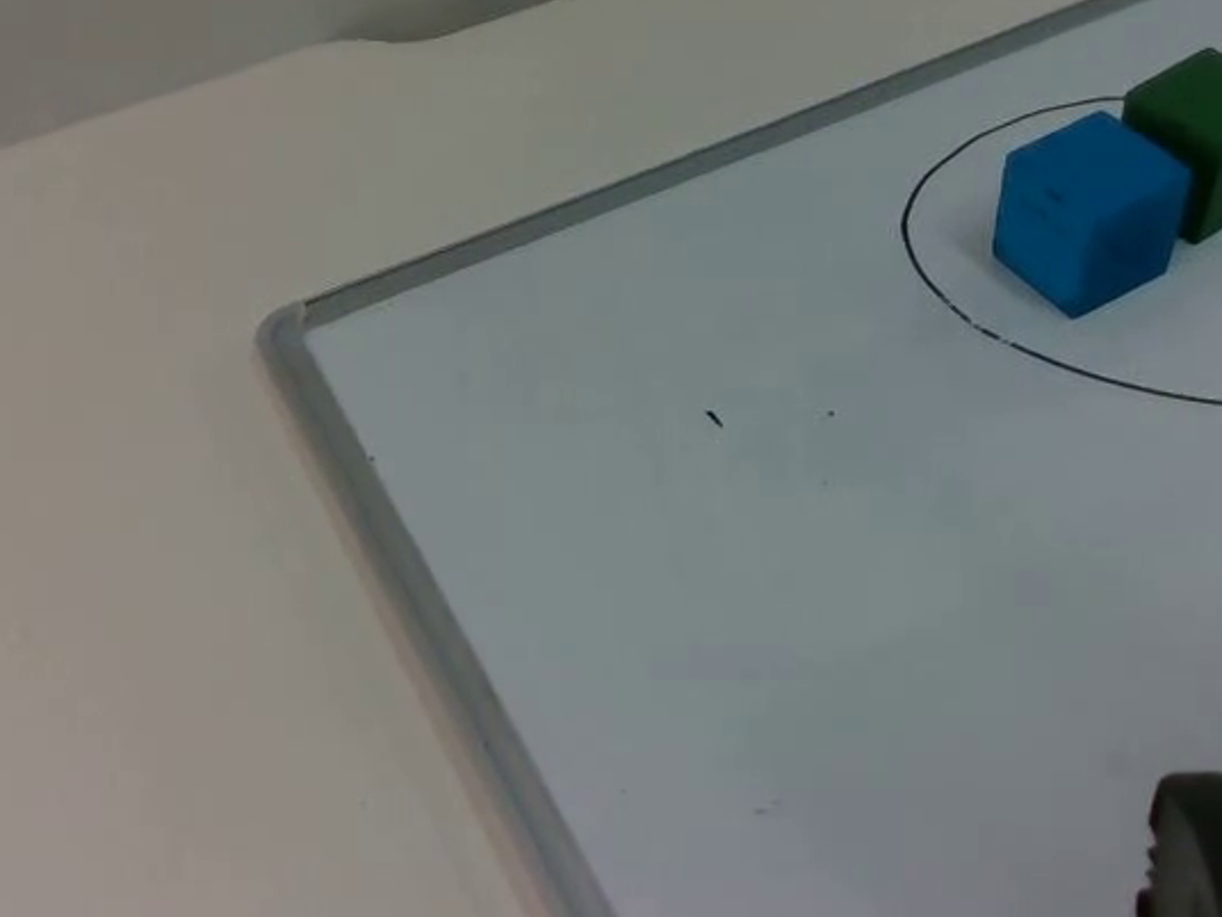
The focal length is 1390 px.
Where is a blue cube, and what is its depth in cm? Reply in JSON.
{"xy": [1093, 199], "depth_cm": 51.7}
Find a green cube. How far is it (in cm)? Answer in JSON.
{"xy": [1216, 112], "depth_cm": 54.6}
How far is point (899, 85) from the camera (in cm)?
66.2
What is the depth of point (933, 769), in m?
0.427
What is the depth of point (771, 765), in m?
0.430
